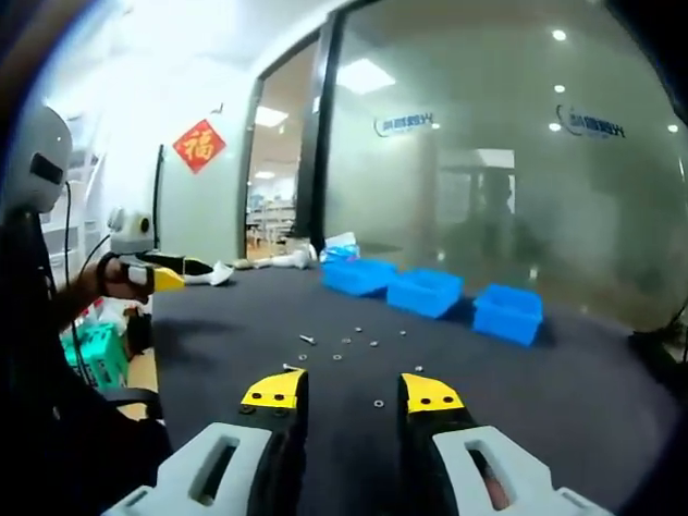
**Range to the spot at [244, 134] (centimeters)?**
Around 157.0 centimeters.

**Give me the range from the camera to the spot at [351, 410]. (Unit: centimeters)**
Around 17.2 centimeters.

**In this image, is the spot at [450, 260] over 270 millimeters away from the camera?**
Yes.

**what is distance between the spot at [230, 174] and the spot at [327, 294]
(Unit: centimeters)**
Around 156.3 centimeters.

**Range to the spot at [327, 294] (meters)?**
Around 0.502 meters.

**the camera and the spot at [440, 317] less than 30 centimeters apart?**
No.

